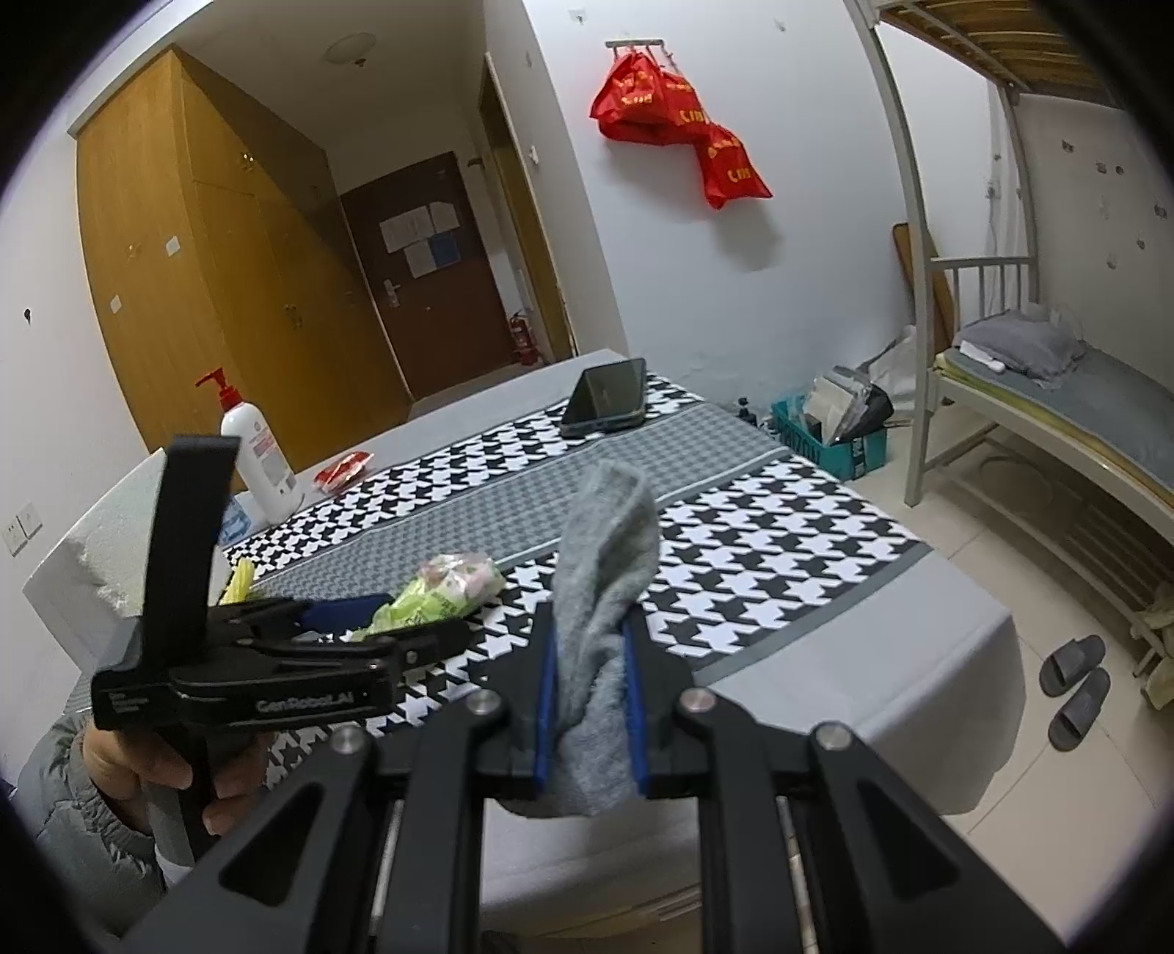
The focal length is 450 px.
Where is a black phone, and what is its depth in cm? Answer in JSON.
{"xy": [609, 395], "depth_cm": 42.9}
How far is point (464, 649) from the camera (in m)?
0.20
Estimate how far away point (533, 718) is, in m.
0.08
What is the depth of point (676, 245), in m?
1.24
